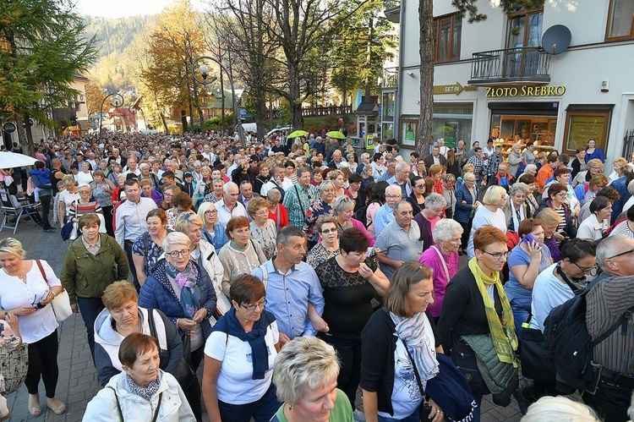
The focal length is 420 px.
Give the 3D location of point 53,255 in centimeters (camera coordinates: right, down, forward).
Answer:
(-594, 101, 951)

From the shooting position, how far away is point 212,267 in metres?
4.23

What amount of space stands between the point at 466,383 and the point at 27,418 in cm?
418

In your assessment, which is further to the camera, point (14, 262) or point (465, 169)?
point (465, 169)

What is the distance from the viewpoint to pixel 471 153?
17391 millimetres

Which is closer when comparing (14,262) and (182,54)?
(14,262)

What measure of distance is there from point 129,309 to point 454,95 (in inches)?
769

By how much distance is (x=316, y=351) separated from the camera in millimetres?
2225

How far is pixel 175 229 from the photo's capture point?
14.8ft

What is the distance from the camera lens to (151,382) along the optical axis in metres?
2.61

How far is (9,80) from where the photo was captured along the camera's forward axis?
53.1 ft

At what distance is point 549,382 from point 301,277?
221 cm

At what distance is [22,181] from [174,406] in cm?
1506

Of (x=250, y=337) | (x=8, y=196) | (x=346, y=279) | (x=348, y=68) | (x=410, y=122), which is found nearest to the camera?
(x=250, y=337)

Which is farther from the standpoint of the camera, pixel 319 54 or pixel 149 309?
pixel 319 54

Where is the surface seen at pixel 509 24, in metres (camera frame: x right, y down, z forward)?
(7.83, -7.60, 17.16)

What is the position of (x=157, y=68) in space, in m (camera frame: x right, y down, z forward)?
(-15.29, -13.70, 40.44)

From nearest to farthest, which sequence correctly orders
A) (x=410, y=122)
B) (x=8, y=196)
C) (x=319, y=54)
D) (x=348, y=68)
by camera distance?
(x=8, y=196) → (x=410, y=122) → (x=319, y=54) → (x=348, y=68)

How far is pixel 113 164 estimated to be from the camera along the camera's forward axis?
1124 cm

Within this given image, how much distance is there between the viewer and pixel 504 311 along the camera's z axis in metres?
3.25

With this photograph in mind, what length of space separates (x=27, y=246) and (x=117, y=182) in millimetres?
2941

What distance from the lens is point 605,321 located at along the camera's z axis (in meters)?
2.77

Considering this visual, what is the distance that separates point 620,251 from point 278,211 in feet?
13.9
